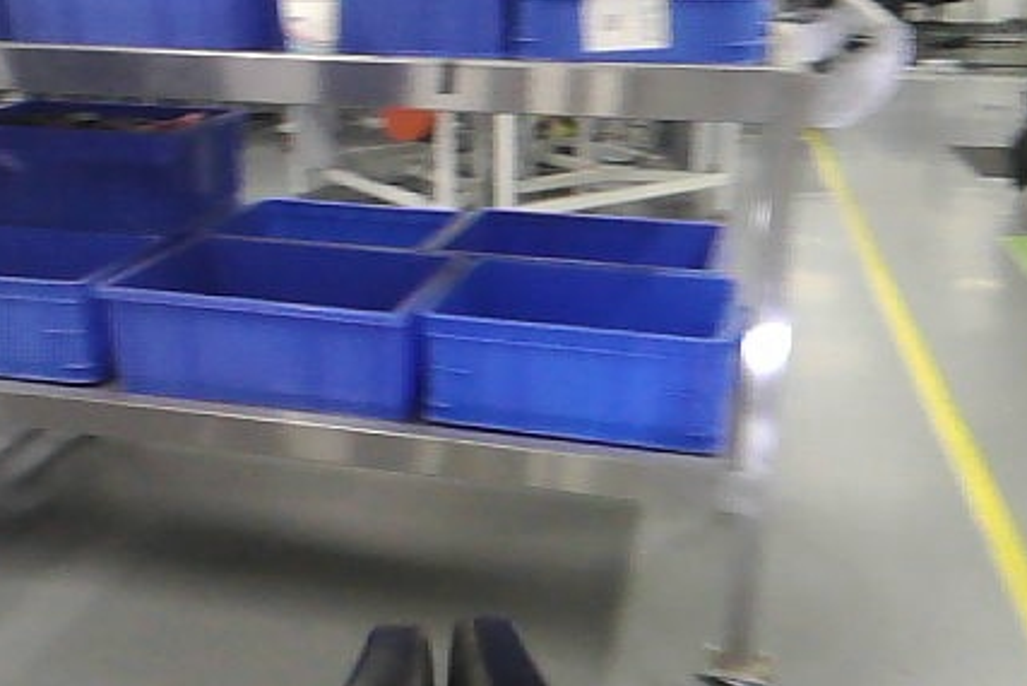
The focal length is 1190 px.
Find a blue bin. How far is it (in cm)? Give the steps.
Pixel: (539, 347)
Opposite edges: (427, 336), (736, 367)
Apparent span = √((736 − 427)² + (367 − 336)²) = 311 px
Actual span ≈ 39.8 cm
Depth = focal length × actual span / apparent span = 1190 × 39.8 / 311 = 152.3 cm
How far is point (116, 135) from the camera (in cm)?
192.3
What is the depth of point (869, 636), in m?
1.875
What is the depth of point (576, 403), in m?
1.552
